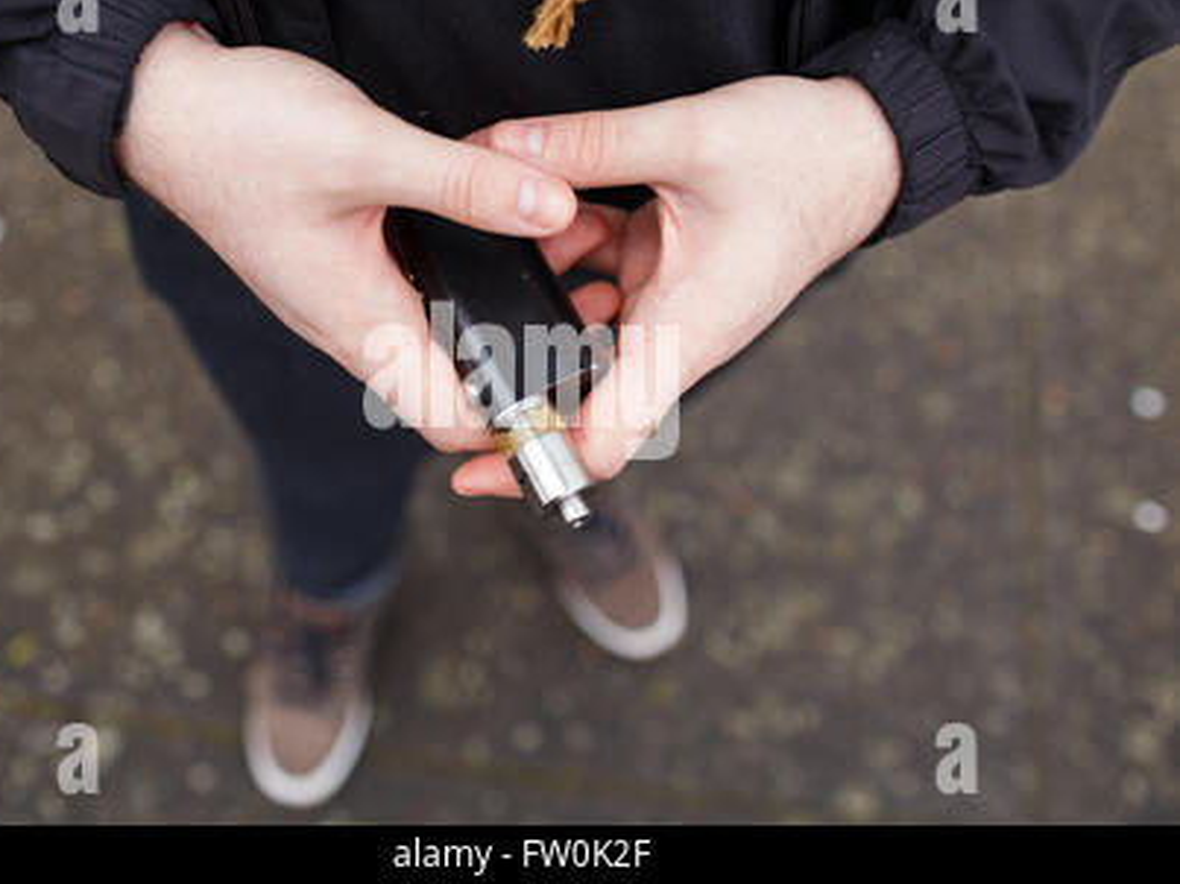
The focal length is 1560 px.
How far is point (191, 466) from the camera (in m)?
1.563
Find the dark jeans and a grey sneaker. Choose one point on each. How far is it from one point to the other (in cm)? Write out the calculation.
Dark jeans: pixel (288, 417), depth ≈ 114.0 cm
Grey sneaker: pixel (308, 701), depth ≈ 144.0 cm
Gap across the image ≈ 26.3 cm
Depth gap = 144.0 - 114.0 = 30.0 cm
Straight-line distance = √(gap across the image² + depth gap²) = √(26.3² + 30.0²) = 39.9 cm
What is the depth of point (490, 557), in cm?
155.9
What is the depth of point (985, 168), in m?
0.917
